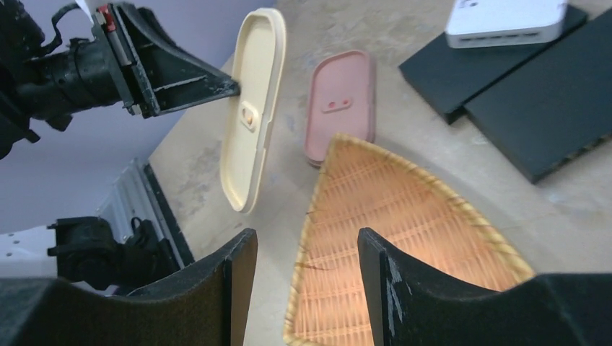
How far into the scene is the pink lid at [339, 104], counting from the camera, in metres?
about 0.444m
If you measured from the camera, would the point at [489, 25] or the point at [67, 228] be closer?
the point at [489, 25]
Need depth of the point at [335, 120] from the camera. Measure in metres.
about 0.438m
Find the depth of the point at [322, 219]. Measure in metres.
about 0.362m
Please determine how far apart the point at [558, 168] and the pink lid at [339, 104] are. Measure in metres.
about 0.264m
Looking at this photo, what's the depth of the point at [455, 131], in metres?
about 0.349m
